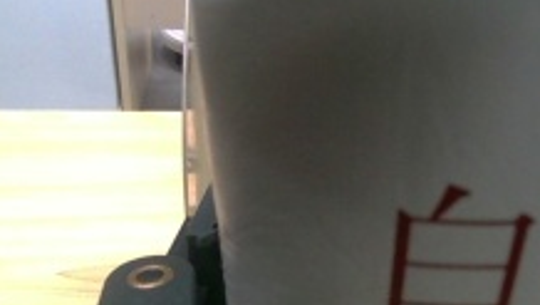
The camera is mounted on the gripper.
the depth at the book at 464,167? It's about 44 mm away.
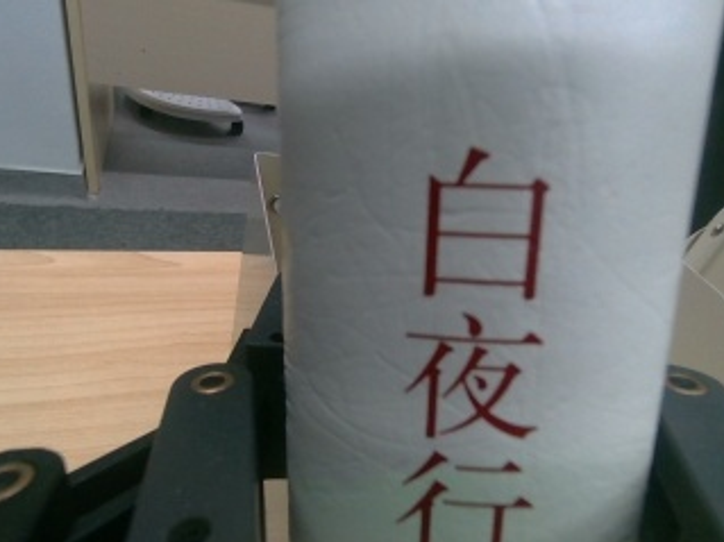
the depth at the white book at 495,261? It's about 51 mm away.
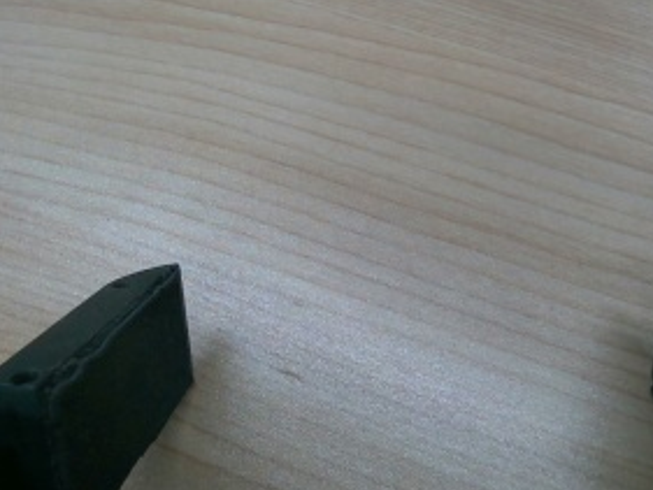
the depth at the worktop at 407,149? It's about 123 mm away.
